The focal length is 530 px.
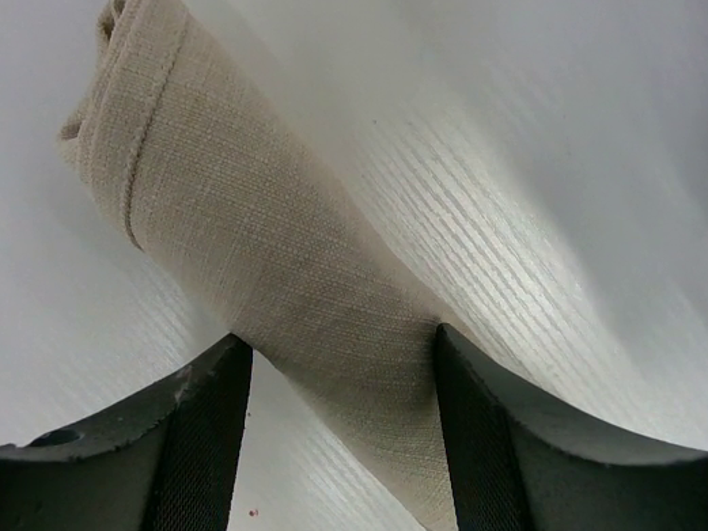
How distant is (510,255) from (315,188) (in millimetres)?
71

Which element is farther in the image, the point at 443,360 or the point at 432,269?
the point at 432,269

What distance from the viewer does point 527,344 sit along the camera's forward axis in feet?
0.586

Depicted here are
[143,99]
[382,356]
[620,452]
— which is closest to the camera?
[620,452]

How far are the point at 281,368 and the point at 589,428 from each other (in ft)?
0.282

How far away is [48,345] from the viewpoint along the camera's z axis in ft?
0.514

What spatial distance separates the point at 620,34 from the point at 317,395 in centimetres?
14.0

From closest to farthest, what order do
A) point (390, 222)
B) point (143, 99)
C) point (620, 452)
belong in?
point (620, 452) < point (143, 99) < point (390, 222)

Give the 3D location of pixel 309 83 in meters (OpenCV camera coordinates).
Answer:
(-0.013, -0.052, 0.151)

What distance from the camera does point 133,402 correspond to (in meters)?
0.090

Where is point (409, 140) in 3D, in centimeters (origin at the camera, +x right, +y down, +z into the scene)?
(1.6, -3.7, 15.8)

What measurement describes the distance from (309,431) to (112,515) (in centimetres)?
11.7

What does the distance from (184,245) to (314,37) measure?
6.9 cm

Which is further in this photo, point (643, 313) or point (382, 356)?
point (643, 313)

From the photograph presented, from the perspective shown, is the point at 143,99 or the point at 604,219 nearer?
the point at 143,99

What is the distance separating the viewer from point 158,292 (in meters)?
0.158

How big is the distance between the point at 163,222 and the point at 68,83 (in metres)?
0.053

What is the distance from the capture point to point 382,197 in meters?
0.161

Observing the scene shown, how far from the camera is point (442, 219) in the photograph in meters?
0.165

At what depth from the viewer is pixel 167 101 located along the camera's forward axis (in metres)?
0.121

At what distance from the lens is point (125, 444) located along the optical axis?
67mm

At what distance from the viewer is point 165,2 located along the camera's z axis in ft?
0.403

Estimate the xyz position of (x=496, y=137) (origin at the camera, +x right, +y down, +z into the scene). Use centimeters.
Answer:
(4.3, -3.9, 16.2)
